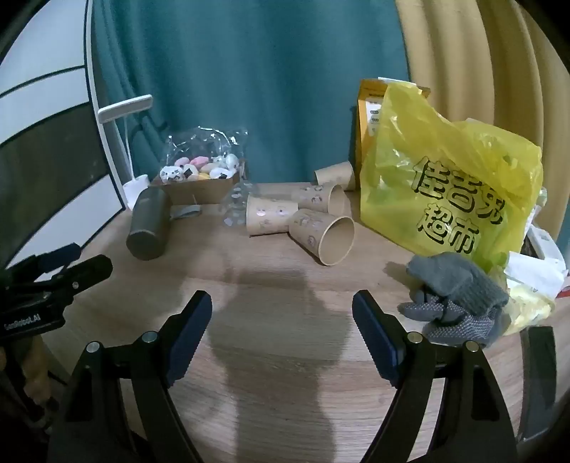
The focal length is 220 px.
If a robot sorting these two by position mixed up its rule and ordered them left-to-right instead of right-to-left, which comes first, the dark cylinder at x=147, y=238 or the cup?
The dark cylinder

Camera's view: is rightward or leftward the way to push the cup so it ends up touching the dark cylinder at x=147, y=238?
Leftward

